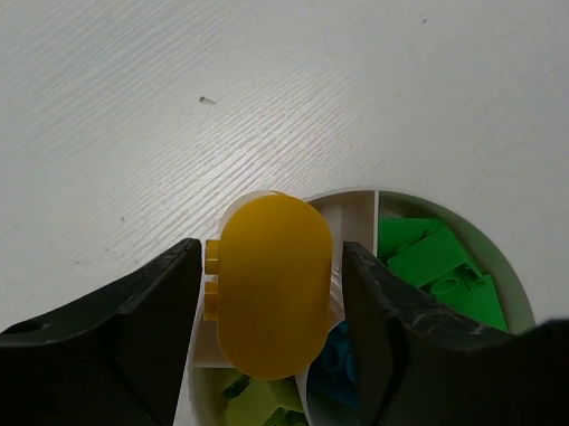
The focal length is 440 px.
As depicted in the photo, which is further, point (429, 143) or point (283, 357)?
point (429, 143)

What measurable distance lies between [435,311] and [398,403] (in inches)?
0.90

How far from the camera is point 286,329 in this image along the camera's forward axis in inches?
5.71

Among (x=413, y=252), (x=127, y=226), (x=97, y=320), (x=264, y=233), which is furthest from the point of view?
(x=127, y=226)

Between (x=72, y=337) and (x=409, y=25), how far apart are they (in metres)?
0.281

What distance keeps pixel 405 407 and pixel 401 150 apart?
0.757ft

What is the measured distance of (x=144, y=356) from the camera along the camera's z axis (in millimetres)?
90

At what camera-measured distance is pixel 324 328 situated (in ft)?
0.489

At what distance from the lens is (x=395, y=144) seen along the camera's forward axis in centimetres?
27.9

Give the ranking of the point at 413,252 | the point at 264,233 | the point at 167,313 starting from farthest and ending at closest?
1. the point at 413,252
2. the point at 264,233
3. the point at 167,313

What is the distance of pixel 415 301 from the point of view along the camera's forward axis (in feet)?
0.303

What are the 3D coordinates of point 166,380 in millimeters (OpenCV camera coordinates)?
(-28, 40, 106)

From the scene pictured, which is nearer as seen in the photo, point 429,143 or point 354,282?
point 354,282

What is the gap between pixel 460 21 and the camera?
0.283 metres

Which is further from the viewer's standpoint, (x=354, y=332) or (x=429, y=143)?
(x=429, y=143)

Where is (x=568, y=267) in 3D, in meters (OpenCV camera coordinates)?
(0.186, 0.036, 0.285)

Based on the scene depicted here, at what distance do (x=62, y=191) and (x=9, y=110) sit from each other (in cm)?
6.0

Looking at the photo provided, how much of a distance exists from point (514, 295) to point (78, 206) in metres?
0.242

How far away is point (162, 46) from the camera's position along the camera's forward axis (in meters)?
0.271

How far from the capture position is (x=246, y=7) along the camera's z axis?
27.5 cm

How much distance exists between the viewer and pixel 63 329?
2.92 inches

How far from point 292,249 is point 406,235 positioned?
0.073m

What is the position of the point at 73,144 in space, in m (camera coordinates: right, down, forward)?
(-0.129, -0.042, 0.267)
